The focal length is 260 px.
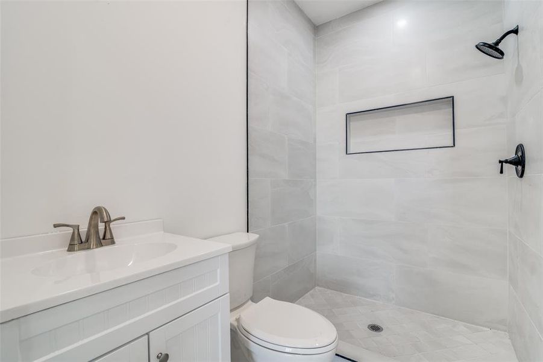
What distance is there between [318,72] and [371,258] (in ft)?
5.96

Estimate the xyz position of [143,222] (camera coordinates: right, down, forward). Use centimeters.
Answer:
(-59, 19, 119)

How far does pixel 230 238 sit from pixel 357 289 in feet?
4.84

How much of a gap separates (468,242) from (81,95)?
8.14 feet

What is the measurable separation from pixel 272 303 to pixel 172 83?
1.28m

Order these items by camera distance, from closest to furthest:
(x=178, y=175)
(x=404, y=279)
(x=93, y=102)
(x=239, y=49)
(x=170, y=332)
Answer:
(x=170, y=332)
(x=93, y=102)
(x=178, y=175)
(x=239, y=49)
(x=404, y=279)

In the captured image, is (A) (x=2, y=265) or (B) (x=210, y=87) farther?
(B) (x=210, y=87)

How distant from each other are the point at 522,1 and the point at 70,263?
7.94ft

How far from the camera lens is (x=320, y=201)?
253cm

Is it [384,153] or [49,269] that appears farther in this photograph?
[384,153]

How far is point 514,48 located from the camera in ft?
4.95

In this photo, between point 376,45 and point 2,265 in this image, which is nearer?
point 2,265

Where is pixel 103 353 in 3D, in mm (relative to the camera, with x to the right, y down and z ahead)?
(-418, 430, 646)

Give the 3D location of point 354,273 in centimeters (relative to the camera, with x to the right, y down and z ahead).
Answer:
(75, 84, 235)

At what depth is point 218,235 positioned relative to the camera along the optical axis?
1.58m

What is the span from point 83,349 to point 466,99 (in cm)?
247

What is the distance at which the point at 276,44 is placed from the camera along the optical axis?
2.05 meters

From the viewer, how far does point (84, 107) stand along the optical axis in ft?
3.35

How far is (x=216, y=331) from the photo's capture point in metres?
0.93

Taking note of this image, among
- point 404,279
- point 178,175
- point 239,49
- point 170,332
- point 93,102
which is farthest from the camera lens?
point 404,279

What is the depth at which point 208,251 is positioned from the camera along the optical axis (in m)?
0.90

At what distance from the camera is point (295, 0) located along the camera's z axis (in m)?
2.25

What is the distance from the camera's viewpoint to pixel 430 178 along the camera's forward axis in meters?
2.02
